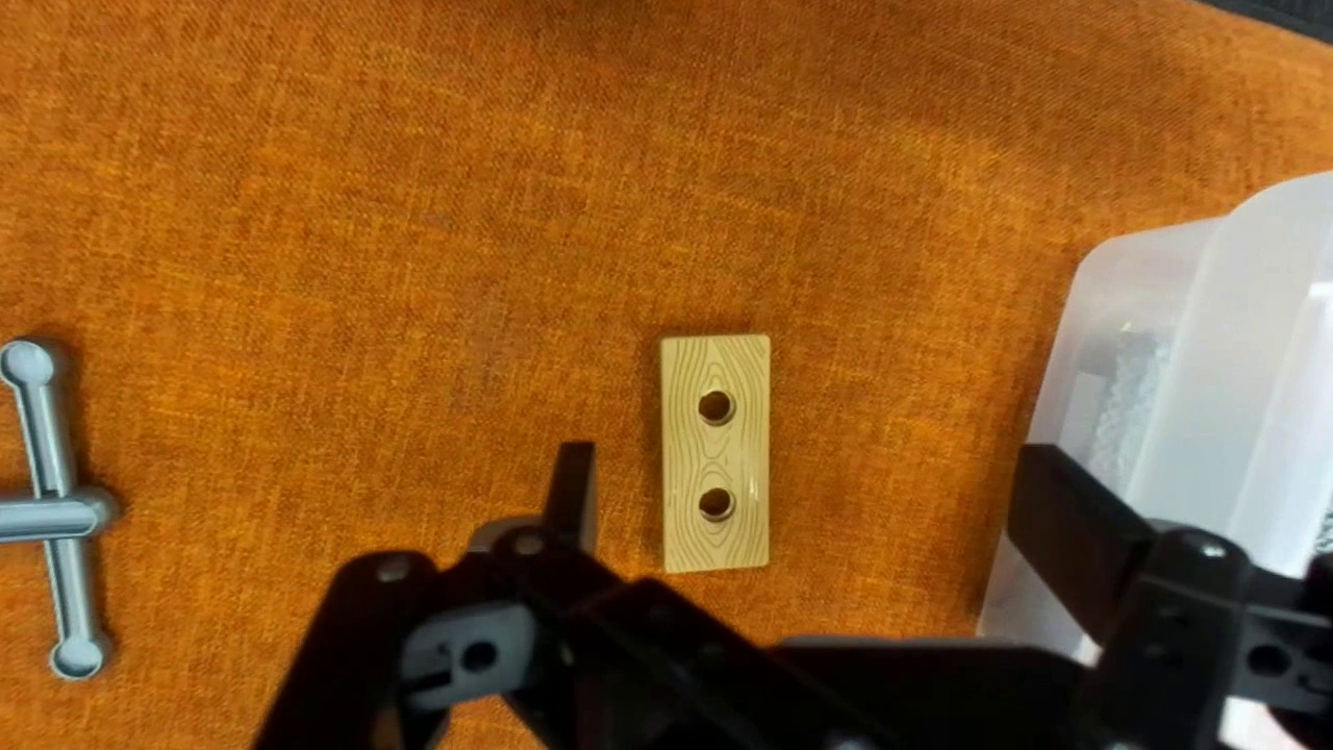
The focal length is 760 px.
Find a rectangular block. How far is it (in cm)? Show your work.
Position in the image: (714, 366)
Opposite edges: (715, 336), (715, 569)
Apparent size = 569 − 336 = 233 px
Real size ≈ 8.9 cm
Depth = focal length × real size ÷ apparent size = 760 × 8.9 ÷ 233 = 29.0 cm
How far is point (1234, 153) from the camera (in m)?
0.31
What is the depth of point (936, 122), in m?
0.29
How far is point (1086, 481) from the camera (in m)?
0.14
